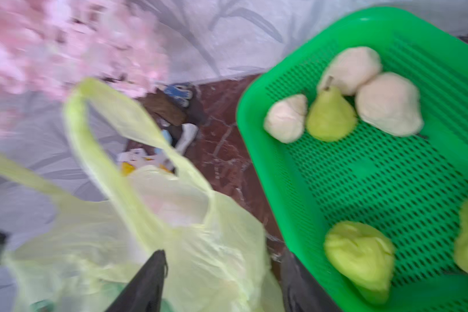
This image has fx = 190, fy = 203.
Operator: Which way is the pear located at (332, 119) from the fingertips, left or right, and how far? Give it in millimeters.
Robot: right: 168 millimeters
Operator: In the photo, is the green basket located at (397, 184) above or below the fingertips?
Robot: above
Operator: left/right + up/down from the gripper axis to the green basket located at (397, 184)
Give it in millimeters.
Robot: right: 248 millimeters, down: 78 millimeters
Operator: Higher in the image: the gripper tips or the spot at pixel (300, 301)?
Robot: the gripper tips
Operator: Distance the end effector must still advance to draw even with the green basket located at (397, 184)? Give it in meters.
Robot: 0.163 meters
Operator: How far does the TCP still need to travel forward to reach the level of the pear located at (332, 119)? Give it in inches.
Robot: 8.8 inches
